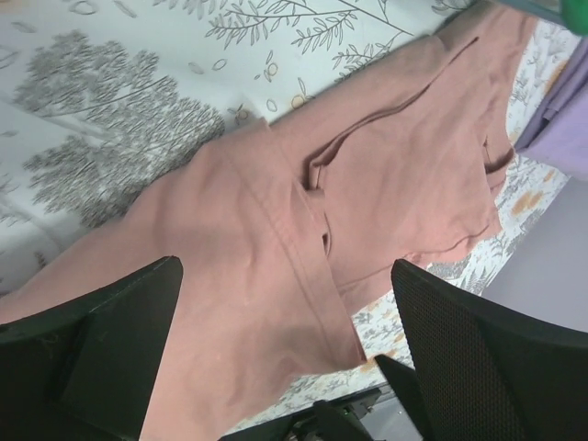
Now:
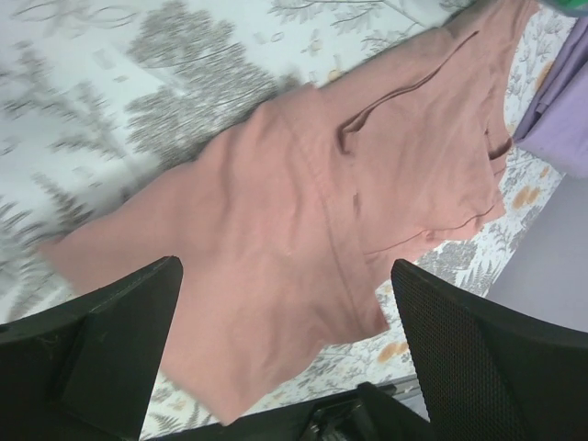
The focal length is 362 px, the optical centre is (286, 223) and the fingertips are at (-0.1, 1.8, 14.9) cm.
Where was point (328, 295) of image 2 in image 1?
[299, 330]
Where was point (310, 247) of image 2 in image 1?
[273, 292]
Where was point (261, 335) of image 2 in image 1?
[223, 377]
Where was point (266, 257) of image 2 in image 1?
[220, 309]
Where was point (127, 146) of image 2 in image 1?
[34, 207]
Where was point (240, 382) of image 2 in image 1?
[203, 422]
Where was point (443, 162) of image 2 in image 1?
[432, 183]
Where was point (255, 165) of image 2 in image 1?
[199, 216]
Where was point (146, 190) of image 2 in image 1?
[68, 253]
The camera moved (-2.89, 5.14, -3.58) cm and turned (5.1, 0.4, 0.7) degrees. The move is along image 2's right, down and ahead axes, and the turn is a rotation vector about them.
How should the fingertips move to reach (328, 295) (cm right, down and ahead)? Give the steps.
Same point in image 1: (299, 330)
Lens distortion: small
Without the rotation = (299, 330) rotated by (-5.1, -0.4, -0.7) degrees = (298, 366)
Parallax in y = 366 - 295 = 71 px
Pixels from centre = 366 - 223 = 143 px
Depth = (focal length * move down - pixels from centre * move ahead) / parallax = (362 * 5.14 - 143 * (-3.58)) / 71 = (1860.68 - (-511.94)) / 71 = 2372.62 / 71 = 33.4 cm
Right of the camera = (x - centre x) * depth / focal length = (328 - 286) * 33.4 / 362 = 3.9 cm
Down from the camera = (y - centre y) * depth / focal length = (295 - 223) * 33.4 / 362 = 6.6 cm
Offset = (right, down, depth) - fingertips = (3.9, 6.6, 33.4) - (-0.1, 1.8, 14.9) = (4.0, 4.8, 18.5) cm
Between the fingers? no
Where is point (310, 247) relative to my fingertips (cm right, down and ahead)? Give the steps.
Same point in image 1: (273, 292)
Lens distortion: small
Without the rotation = (273, 292) rotated by (-5.1, -0.4, -0.7) degrees = (271, 326)
Parallax in y = 326 - 247 = 79 px
Pixels from centre = 326 - 223 = 103 px
Depth = (focal length * move down - pixels from centre * move ahead) / parallax = (362 * 5.14 - 103 * (-3.58)) / 79 = (1860.68 - (-368.74)) / 79 = 2229.42 / 79 = 28.2 cm
Right of the camera = (x - centre x) * depth / focal length = (310 - 286) * 28.2 / 362 = 1.9 cm
Down from the camera = (y - centre y) * depth / focal length = (247 - 223) * 28.2 / 362 = 1.9 cm
Offset = (right, down, depth) - fingertips = (1.9, 1.9, 28.2) - (-0.1, 1.8, 14.9) = (2.0, 0.1, 13.3) cm
Between the fingers? no
